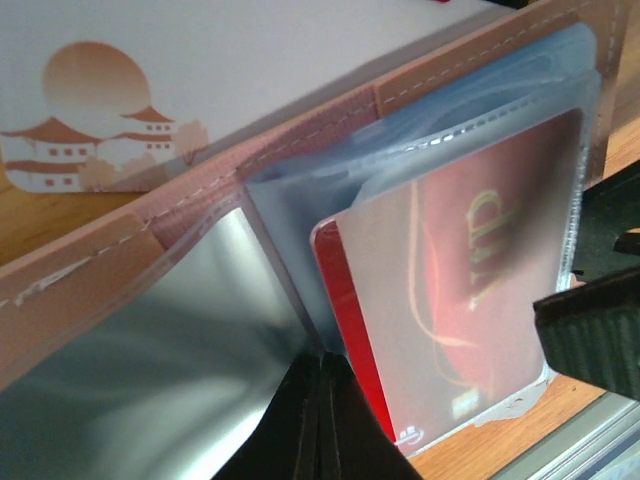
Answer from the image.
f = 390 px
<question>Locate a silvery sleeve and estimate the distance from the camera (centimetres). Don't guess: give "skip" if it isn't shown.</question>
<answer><151, 380>, 7.3 centimeters</answer>
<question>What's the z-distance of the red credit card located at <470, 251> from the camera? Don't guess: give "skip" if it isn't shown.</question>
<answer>about 7.9 centimeters</answer>
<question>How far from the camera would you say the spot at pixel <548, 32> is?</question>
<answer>about 7.5 centimeters</answer>
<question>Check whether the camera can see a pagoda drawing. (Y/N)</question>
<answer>Y</answer>
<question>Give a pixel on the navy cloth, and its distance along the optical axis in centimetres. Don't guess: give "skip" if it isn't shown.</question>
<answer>skip</answer>
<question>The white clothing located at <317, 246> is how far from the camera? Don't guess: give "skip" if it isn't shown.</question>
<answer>skip</answer>
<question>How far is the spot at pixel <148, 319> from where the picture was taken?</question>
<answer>about 6.7 centimeters</answer>
